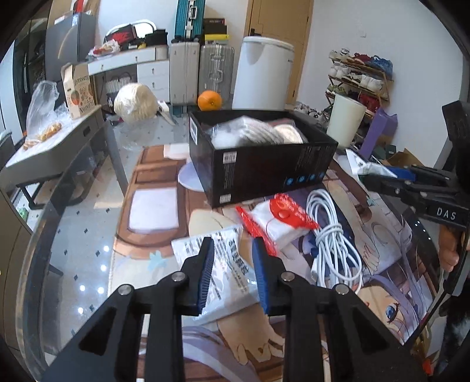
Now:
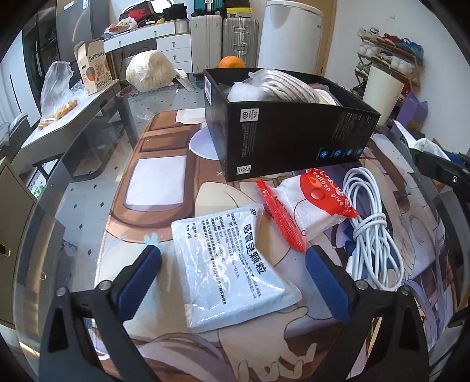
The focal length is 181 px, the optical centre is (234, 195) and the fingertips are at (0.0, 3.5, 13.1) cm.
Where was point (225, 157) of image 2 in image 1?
[211, 189]
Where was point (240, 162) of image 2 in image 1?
[222, 192]
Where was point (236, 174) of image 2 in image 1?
[220, 202]
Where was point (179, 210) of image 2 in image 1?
[176, 232]
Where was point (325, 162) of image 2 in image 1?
[291, 187]
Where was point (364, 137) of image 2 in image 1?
[325, 164]
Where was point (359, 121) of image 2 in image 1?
[319, 151]
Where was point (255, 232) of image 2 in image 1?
[238, 245]
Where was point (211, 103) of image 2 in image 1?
[196, 143]
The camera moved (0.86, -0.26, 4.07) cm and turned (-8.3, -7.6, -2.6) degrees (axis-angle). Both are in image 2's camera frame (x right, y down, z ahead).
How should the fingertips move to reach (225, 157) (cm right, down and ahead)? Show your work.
Same point in image 1: (211, 189)
Lens distortion: small
Without the rotation = (211, 189) rotated by (8.3, 7.6, 2.6) degrees = (236, 162)
Disparity in x = 236 − 225 = 11 px
Pixels from centre = 236 − 234 = 2 px
Depth = (focal length × move right − pixels from centre × move ahead) ÷ disparity = (181 × 0.86 − 2 × 4.07) ÷ 11 = (155.66 − 8.14) ÷ 11 = 147.52 ÷ 11 = 13.4 cm
Right of the camera = (x − centre x) × depth ÷ focal length = (225 − 234) × 13.4 ÷ 181 = -0.7 cm
Down from the camera = (y − centre y) × depth ÷ focal length = (157 − 195) × 13.4 ÷ 181 = -2.8 cm
Offset = (right, down, depth) − fingertips = (-0.7, -2.8, 13.4) − (0.0, 3.5, 13.1) = (-0.7, -6.3, 0.3) cm
Is that point where the fingertips would close? no
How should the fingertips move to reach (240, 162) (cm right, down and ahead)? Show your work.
Same point in image 1: (222, 192)
Lens distortion: small
Without the rotation = (222, 192) rotated by (8.3, 7.6, 2.6) degrees = (247, 165)
Disparity in x = 247 − 240 = 7 px, too small to triangulate
Depth ≈ 14.4 cm
Right of the camera = (x − centre x) × depth ÷ focal length = (240 − 234) × 14.4 ÷ 181 = 0.5 cm
Down from the camera = (y − centre y) × depth ÷ focal length = (162 − 195) × 14.4 ÷ 181 = -2.6 cm
Offset = (right, down, depth) − fingertips = (0.5, -2.6, 14.4) − (0.0, 3.5, 13.1) = (0.5, -6.1, 1.3) cm
Is that point where the fingertips would close? no
